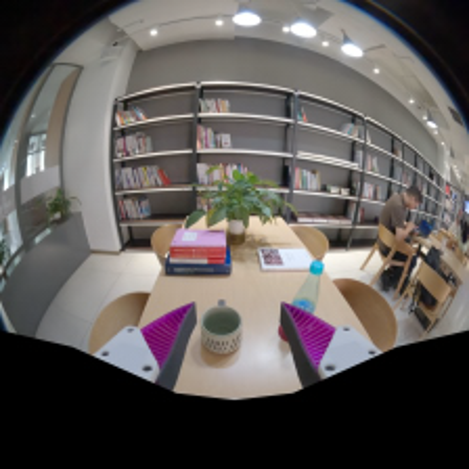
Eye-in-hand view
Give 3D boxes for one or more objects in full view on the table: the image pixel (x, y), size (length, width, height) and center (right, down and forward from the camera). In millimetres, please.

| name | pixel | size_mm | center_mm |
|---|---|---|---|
| ceramic mug | [220, 327] | [105, 99, 92] | [-29, 235, 399] |

